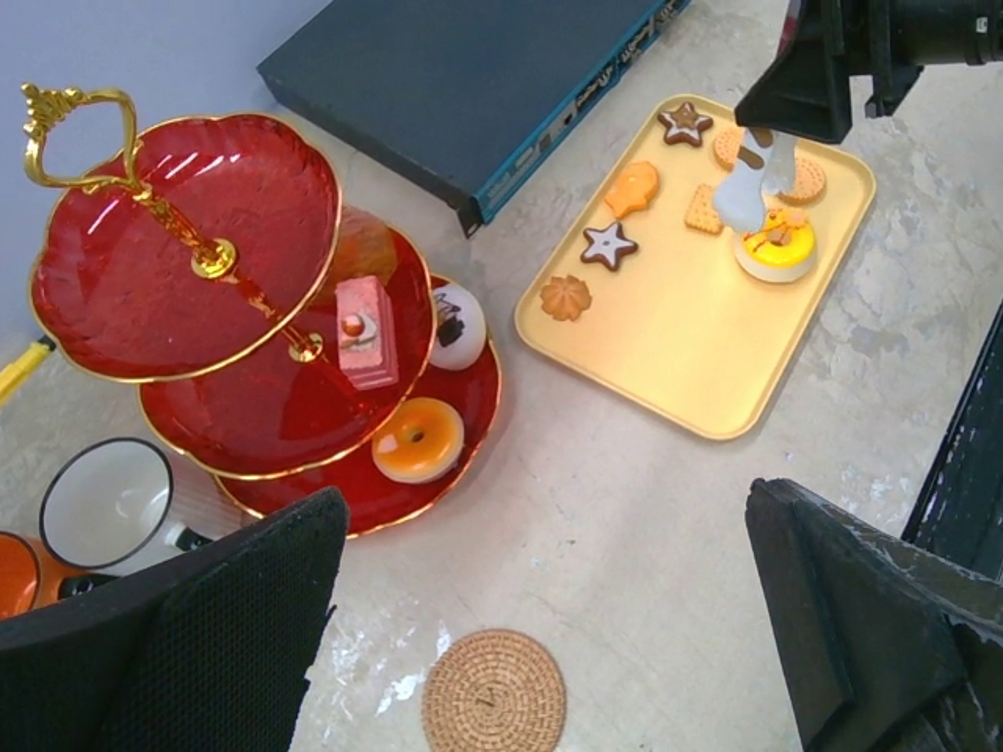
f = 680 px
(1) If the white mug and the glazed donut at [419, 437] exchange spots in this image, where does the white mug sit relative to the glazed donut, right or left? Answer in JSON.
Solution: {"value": "right"}
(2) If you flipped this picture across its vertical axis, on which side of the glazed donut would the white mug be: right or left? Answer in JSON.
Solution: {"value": "right"}
